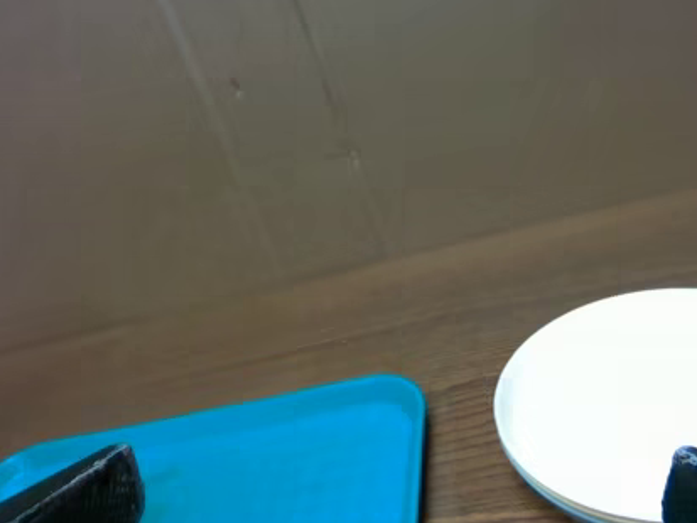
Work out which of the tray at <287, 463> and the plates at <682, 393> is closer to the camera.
the plates
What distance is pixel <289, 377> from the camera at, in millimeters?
495mm
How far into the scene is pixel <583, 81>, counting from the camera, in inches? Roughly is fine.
20in
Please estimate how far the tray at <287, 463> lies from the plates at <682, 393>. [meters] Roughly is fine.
0.26m
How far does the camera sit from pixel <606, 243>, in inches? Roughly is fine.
20in
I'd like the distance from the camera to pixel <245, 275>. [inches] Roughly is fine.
28in
